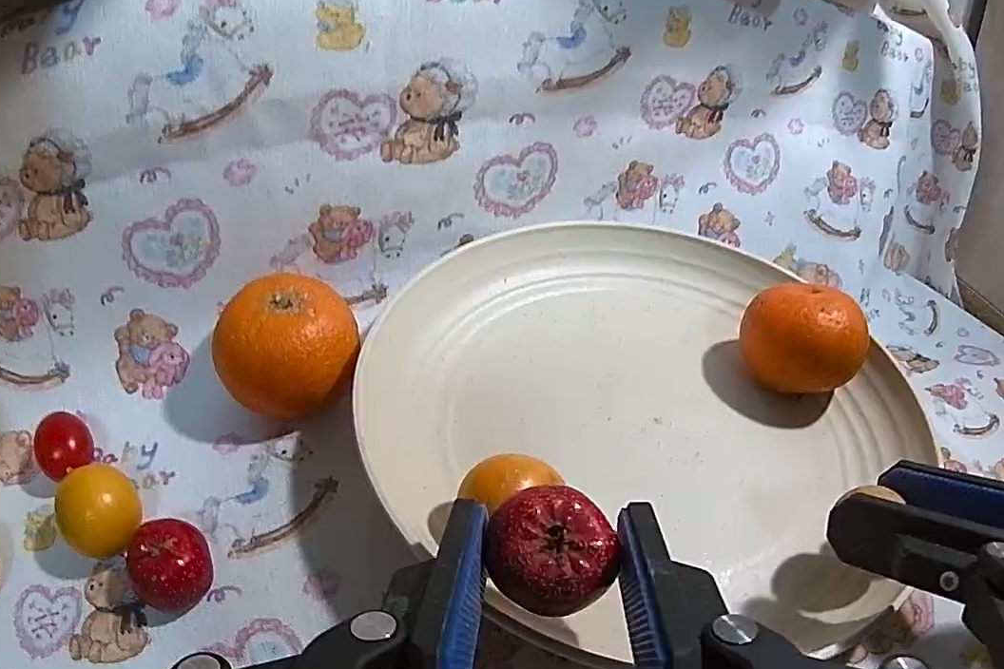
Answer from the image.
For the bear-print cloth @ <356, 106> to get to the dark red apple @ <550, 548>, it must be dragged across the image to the right.
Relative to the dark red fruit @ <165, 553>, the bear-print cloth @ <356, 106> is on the right in the image.
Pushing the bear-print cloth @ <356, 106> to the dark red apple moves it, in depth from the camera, closer
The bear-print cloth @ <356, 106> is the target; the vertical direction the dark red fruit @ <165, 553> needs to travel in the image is up.
